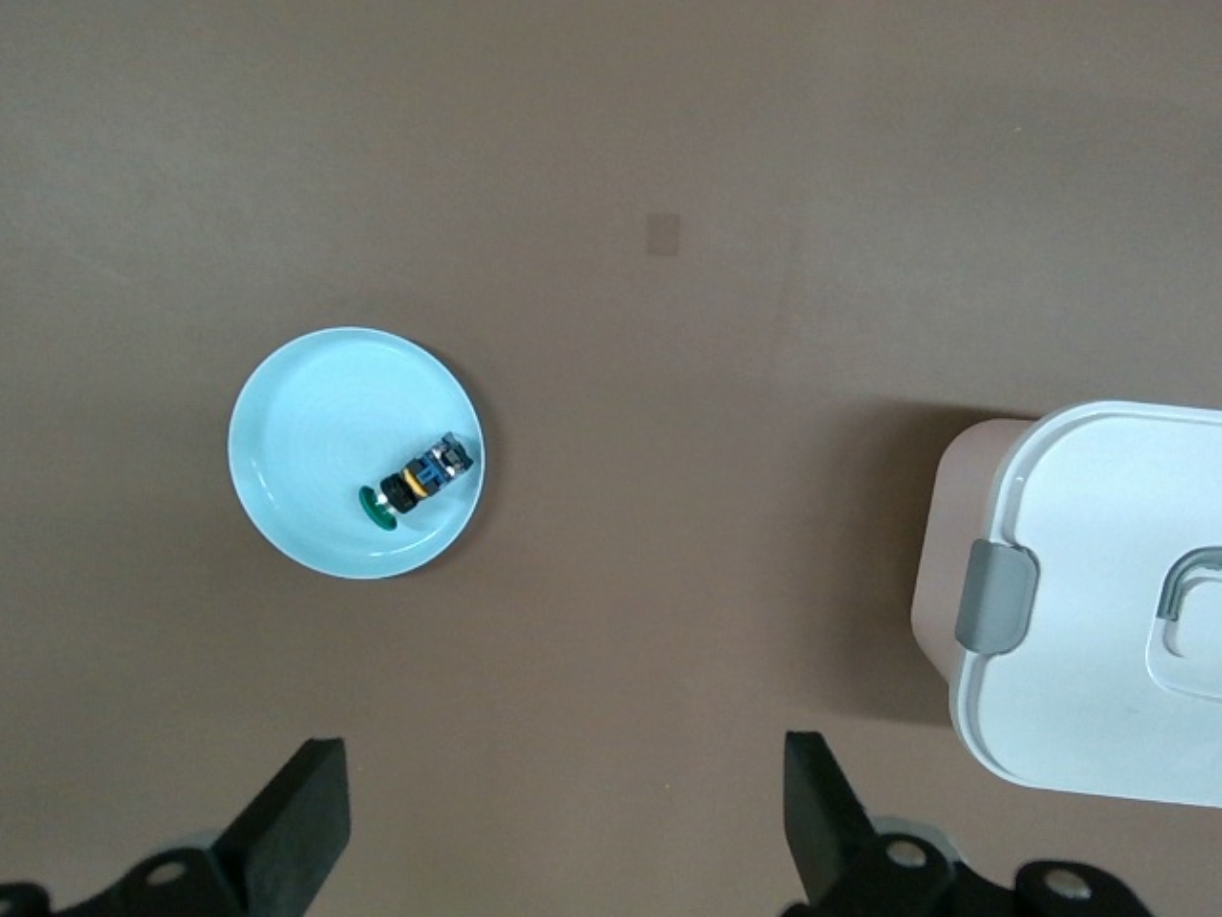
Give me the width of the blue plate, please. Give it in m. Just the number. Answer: 0.185
